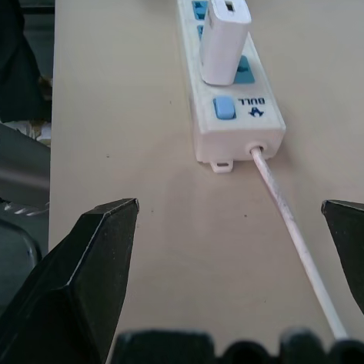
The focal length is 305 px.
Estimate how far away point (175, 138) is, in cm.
23.2
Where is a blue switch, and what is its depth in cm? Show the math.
Location: (225, 110)
Endpoints: (214, 107), (234, 107)
Apparent size = 234 - 214 = 20 px
True size ≈ 1.2 cm
Distance = focal length × true size / apparent size = 305 × 1.2 / 20 = 18.3 cm
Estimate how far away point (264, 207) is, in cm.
20.7
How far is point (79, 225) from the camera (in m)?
0.07
